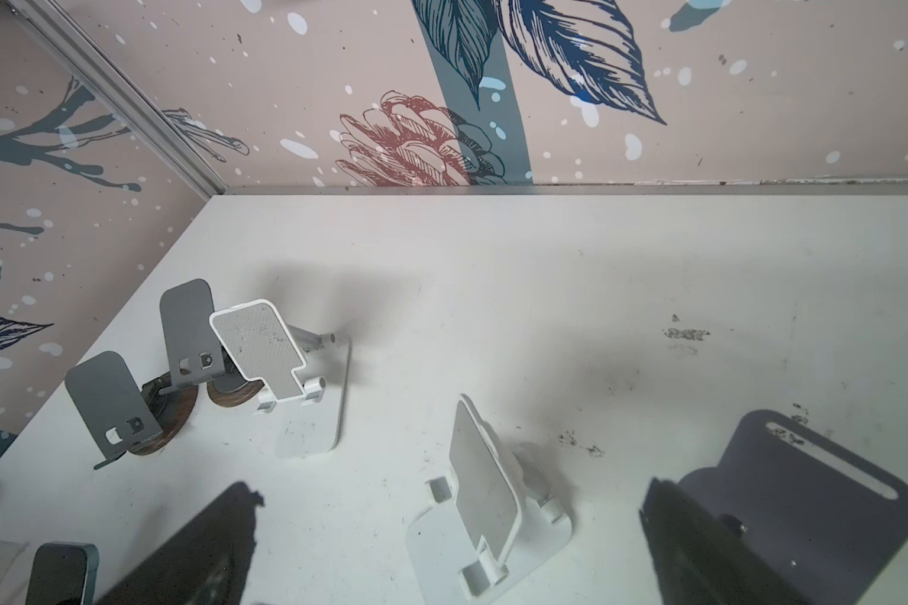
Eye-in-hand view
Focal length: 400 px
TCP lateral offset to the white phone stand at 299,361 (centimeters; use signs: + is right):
-14
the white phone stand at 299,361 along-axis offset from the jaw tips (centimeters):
22
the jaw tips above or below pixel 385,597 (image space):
above
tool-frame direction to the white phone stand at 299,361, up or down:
down
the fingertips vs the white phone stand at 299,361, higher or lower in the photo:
lower
